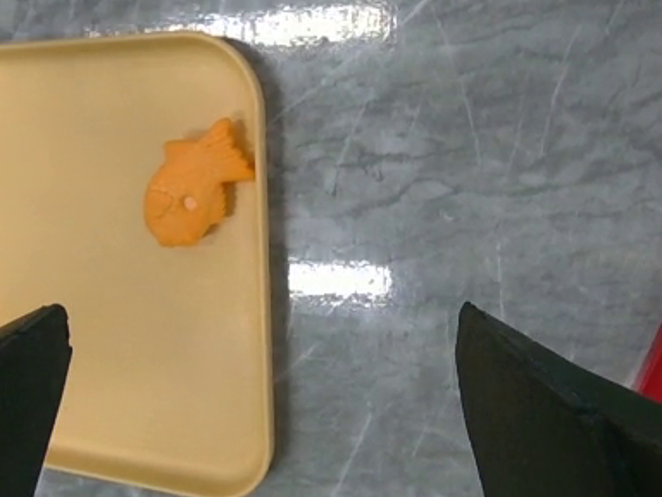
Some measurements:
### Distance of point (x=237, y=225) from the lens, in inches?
approximately 12.0 in

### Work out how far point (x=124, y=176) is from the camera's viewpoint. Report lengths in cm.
approximately 31.7 cm

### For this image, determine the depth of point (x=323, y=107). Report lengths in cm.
approximately 28.6 cm

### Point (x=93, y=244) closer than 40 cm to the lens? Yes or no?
yes

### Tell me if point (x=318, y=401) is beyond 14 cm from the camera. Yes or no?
yes

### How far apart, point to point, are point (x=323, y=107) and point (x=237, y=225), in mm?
approximately 65 mm

